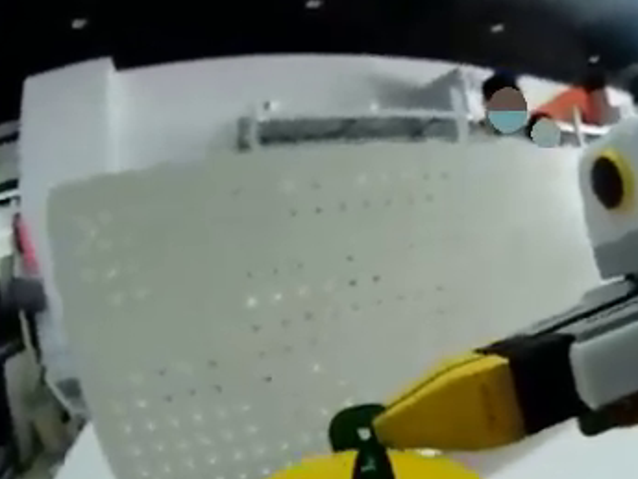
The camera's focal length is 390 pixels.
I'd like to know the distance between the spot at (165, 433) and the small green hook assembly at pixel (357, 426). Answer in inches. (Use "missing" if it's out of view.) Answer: roughly 12.0 in
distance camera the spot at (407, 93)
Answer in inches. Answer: roughly 121.4 in
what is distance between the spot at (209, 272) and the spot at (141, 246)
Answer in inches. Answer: roughly 2.8 in
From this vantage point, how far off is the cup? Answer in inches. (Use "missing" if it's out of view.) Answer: missing
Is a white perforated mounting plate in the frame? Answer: yes
